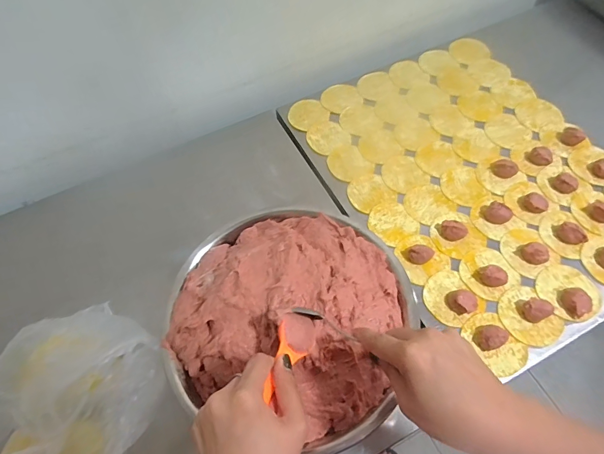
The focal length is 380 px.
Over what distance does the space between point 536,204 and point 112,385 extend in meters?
0.670

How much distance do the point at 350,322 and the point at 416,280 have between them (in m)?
0.212

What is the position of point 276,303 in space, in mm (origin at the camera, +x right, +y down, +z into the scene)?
(-26, 79, 392)

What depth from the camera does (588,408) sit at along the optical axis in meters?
1.188

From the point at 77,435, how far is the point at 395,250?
18.61 inches

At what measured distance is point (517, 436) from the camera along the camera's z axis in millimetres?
246

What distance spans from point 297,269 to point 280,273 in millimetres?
21

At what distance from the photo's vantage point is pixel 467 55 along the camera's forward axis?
814 mm

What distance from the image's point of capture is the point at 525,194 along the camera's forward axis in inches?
25.02

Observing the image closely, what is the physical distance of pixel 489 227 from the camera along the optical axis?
2.020 feet

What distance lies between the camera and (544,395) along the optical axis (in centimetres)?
119.6

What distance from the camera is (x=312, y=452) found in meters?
0.382

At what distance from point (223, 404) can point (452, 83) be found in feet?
2.444

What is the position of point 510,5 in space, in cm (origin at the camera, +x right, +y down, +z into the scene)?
(52.6, -55.9, 96.4)

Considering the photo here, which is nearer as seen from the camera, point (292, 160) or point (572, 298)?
point (572, 298)

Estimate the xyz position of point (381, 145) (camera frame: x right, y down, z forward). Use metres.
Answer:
(0.147, -0.151, 0.707)

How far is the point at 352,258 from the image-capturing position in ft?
1.496

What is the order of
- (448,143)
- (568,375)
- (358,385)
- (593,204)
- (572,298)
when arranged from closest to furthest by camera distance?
(358,385) → (572,298) → (593,204) → (448,143) → (568,375)

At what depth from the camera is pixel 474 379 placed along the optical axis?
26.5cm

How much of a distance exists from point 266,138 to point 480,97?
432mm

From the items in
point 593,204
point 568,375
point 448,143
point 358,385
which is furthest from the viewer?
point 568,375

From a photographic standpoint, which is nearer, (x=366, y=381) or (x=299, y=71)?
(x=366, y=381)

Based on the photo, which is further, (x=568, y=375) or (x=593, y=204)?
(x=568, y=375)
